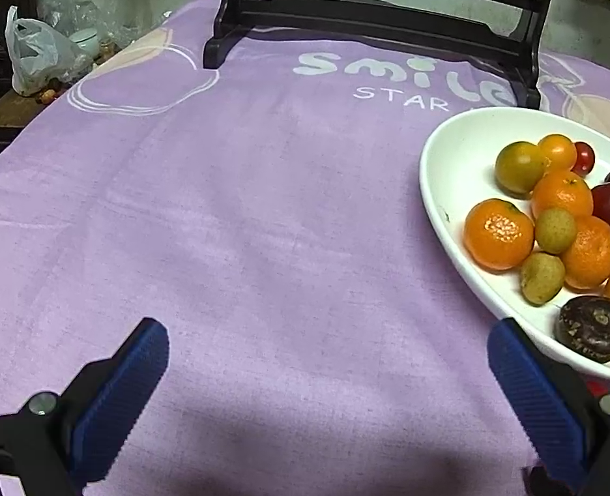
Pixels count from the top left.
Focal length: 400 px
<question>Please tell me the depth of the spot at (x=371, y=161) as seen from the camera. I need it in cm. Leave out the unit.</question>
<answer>28.0</answer>
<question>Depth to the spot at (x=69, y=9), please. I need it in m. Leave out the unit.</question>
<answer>0.987</answer>
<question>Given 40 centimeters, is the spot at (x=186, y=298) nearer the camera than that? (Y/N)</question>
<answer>Y</answer>
